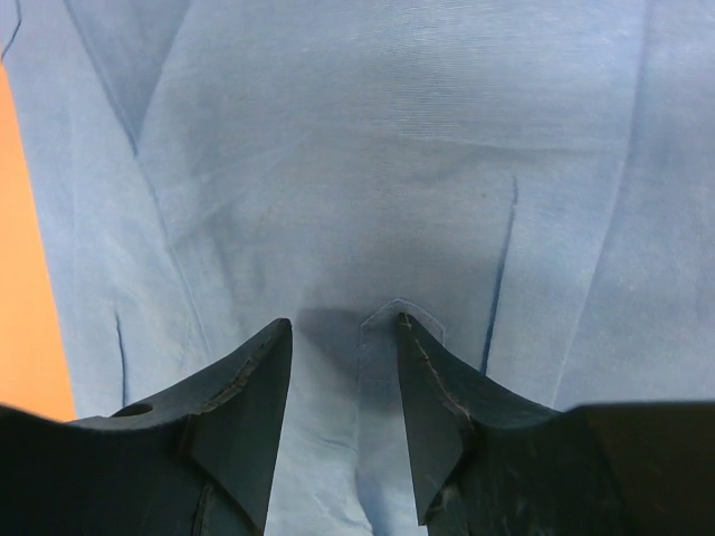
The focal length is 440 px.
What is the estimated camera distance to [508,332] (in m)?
0.134

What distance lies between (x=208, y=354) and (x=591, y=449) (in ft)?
0.519

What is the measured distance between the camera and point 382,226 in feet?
0.451

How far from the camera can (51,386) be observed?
0.697 ft

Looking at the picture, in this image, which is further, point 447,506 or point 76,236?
point 76,236

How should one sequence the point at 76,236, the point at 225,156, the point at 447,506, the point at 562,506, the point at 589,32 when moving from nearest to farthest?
the point at 562,506 < the point at 447,506 < the point at 589,32 < the point at 225,156 < the point at 76,236

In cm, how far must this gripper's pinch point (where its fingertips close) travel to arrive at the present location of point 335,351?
1.1

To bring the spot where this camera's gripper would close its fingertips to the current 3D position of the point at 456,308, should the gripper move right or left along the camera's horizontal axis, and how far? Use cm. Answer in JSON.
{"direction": "right", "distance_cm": 3.5}

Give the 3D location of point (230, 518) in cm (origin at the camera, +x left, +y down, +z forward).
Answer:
(2.3, 4.4, 7.7)

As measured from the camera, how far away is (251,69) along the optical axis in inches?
5.39

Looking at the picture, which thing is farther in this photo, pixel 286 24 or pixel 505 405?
pixel 286 24

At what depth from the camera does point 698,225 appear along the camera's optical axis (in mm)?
116

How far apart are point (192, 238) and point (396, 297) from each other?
0.076 meters

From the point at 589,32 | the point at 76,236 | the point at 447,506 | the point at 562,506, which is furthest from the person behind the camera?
the point at 76,236

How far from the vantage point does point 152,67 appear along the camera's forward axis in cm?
14.8

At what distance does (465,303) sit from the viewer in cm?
13.6

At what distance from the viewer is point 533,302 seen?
0.431 ft

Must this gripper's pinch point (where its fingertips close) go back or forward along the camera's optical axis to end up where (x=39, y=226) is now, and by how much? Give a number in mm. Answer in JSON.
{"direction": "forward", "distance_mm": 35}

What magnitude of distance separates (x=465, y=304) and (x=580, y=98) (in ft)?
0.212

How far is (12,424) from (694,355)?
15.6 cm

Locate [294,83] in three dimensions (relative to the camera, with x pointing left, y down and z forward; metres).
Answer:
(0.020, -0.057, 0.134)

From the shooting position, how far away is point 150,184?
0.524ft

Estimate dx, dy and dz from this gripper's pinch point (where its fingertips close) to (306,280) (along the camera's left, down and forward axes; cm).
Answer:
(1.3, -1.6, -0.1)

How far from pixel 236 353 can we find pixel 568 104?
10.8 centimetres

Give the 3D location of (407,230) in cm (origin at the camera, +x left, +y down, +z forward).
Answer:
(-1.5, -1.2, 13.6)

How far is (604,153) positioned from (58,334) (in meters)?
0.227

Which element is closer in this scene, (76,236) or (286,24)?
(286,24)
